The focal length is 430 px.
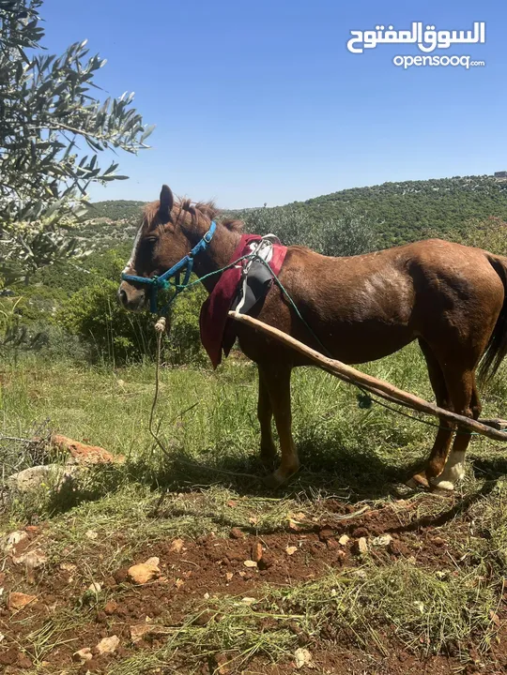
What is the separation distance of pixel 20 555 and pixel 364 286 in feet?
9.14

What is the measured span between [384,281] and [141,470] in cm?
237

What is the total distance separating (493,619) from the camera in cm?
204

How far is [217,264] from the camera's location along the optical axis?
3275mm

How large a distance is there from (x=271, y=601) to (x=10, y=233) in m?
2.33

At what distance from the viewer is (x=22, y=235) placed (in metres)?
2.20

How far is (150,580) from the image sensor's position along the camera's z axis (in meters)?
2.36

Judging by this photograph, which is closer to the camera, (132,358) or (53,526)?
(53,526)

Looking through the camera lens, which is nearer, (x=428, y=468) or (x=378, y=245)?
(x=428, y=468)

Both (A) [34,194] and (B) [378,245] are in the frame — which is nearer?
(A) [34,194]

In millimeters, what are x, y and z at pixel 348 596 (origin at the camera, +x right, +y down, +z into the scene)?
(482, 1312, 2162)

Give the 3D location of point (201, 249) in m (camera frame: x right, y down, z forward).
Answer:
(-0.39, -0.66, 3.22)

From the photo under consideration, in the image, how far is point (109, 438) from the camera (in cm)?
428

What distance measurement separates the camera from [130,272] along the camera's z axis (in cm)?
319

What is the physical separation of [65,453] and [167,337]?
564cm

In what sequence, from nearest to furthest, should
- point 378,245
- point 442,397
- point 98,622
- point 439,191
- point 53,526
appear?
point 98,622, point 53,526, point 442,397, point 378,245, point 439,191

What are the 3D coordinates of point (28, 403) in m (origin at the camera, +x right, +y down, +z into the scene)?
(-2.70, 0.80, 5.14)

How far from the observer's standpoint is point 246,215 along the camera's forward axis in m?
21.9

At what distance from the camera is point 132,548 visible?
102 inches

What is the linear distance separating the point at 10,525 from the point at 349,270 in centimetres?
290

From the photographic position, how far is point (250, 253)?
3.16 metres

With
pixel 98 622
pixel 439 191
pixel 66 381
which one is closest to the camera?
pixel 98 622

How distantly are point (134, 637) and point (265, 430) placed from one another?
1.82 m
